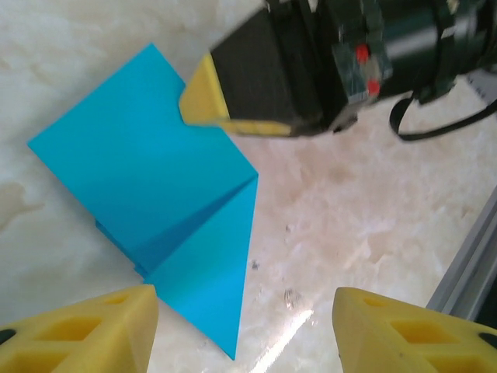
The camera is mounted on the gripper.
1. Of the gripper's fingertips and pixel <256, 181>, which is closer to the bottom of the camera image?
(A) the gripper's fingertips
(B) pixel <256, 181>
A
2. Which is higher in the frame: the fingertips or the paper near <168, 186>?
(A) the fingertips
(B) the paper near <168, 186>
B
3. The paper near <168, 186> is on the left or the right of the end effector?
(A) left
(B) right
A
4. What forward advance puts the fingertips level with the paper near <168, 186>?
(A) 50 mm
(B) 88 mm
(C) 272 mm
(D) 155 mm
B
